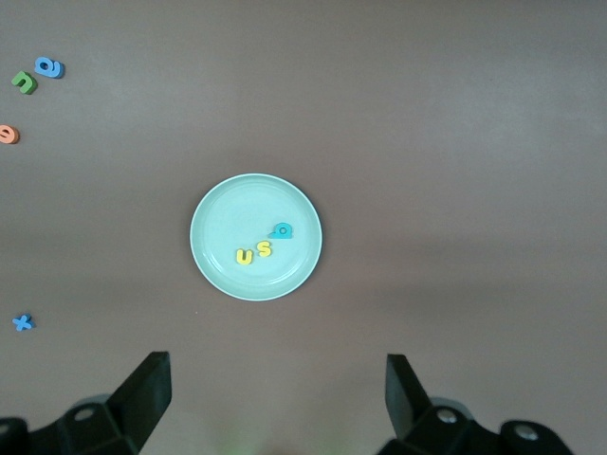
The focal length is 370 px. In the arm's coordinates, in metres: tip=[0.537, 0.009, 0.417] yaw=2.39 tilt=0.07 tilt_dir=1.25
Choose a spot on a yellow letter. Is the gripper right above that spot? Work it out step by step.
Yellow letter: at (264, 248)
Where the gripper would land: (288, 220)
Gap right in the picture ≈ -0.039 m
Gap up in the picture ≈ -0.043 m
Picture right, in the arm's axes = (cos(yaw), sin(yaw)) = (cos(2.39), sin(2.39)) = (-0.731, 0.683)
Picture up, in the arm's axes = (-sin(yaw), cos(yaw)) = (-0.683, -0.731)
Move = gap right × picture right + gap up × picture up = -0.039 × (-0.731, 0.683) + (-0.043) × (-0.683, -0.731) = (0.058, 0.005) m
New position = tip + move = (0.537, 0.009) + (0.058, 0.005) = (0.595, 0.014) m
Length of the move = √(0.058² + 0.005²) = 0.058 m
Lined up (within 0.02 m)? 0.058 ≥ 0.02, so no
